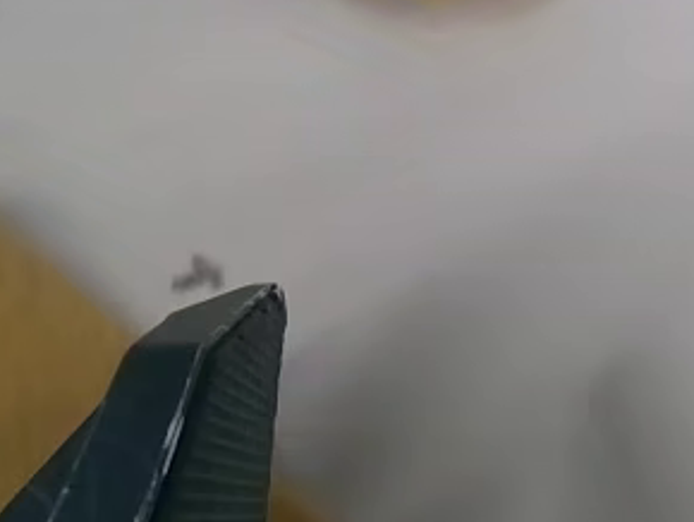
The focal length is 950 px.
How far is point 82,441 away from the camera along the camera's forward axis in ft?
0.233

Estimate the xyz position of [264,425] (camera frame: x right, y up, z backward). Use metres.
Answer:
(-0.008, -0.016, -0.095)

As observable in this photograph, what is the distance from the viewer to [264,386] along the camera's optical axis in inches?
3.77

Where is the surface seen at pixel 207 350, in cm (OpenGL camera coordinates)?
(-1.1, -0.7, -7.9)

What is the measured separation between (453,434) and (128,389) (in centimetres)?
7.0

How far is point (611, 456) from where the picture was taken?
0.133 m

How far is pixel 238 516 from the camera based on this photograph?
8.0 cm

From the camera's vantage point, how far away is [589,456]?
0.437ft

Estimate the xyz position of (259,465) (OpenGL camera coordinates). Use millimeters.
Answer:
(-8, -19, -90)

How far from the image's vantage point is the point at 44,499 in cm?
6.8

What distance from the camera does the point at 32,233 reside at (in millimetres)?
153

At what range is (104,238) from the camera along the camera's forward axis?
15.4 centimetres

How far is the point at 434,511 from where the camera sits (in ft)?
0.416
